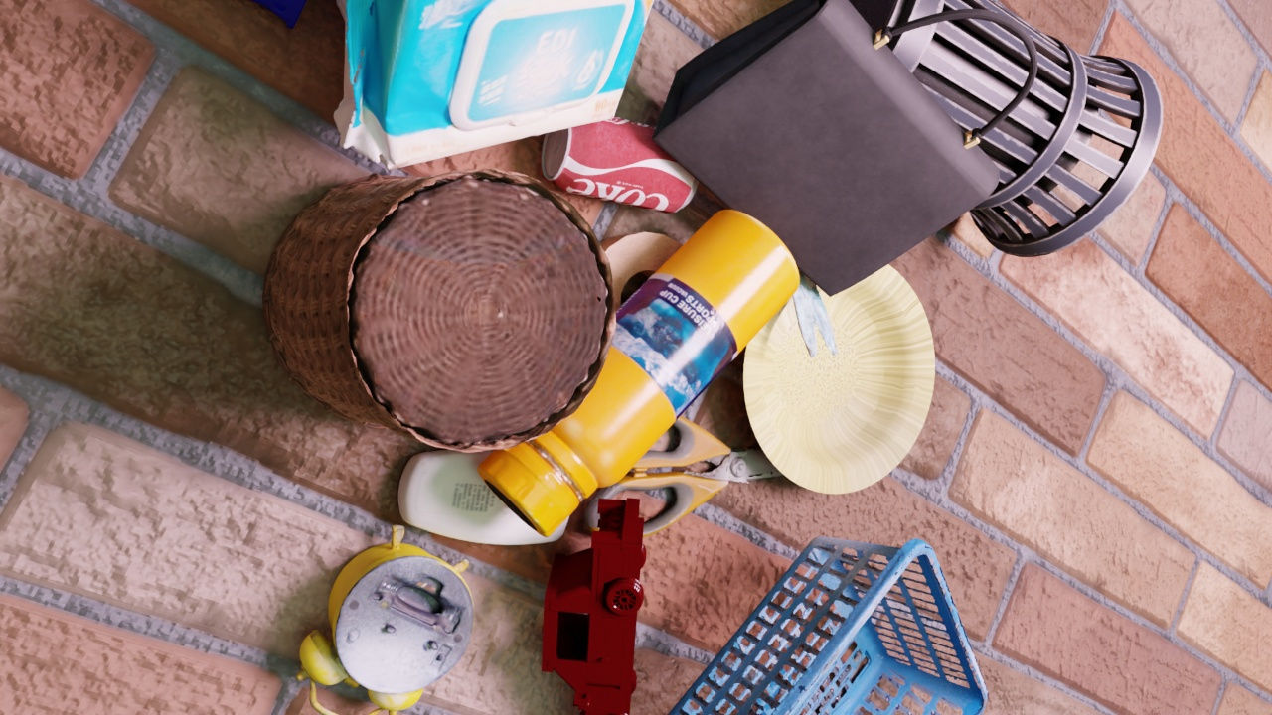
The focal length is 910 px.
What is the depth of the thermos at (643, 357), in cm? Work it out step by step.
Edge pixels: (771, 231), (511, 509)
Physical size across the view ≈ 24.0 cm
Size in the image = √((771 - 511)² + (509 - 231)²) = 381 px
Depth = focal length · physical size / size in the image = 910 · 24.0 / 381 = 57.3 cm
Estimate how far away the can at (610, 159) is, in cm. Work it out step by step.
Edge pixels: (541, 151), (696, 183)
Physical size across the view ≈ 10.4 cm
Size in the image = √((696 - 541)² + (183 - 151)²) = 158 px
Depth = focal length · physical size / size in the image = 910 · 10.4 / 158 = 59.9 cm
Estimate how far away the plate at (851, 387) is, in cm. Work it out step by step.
Edge pixels: (865, 278), (864, 488)
Physical size across the view ≈ 16.4 cm
Size in the image = √((865 - 864)² + (488 - 278)²) = 210 px
Depth = focal length · physical size / size in the image = 910 · 16.4 / 210 = 71.1 cm
